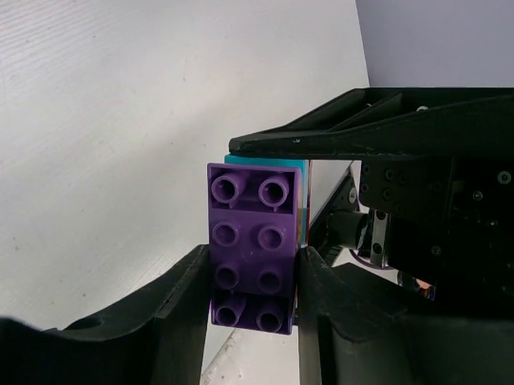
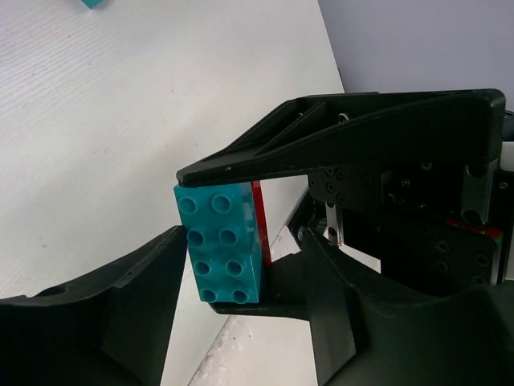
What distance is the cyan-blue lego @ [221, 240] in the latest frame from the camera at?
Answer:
14.0 cm
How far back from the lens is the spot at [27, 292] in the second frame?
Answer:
26.0 cm
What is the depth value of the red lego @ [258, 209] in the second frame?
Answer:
16.3 cm
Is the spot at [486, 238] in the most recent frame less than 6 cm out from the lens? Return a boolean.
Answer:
False
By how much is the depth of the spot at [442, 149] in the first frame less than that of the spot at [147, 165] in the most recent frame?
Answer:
21.1 cm
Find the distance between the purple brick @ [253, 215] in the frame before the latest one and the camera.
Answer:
13.2 cm
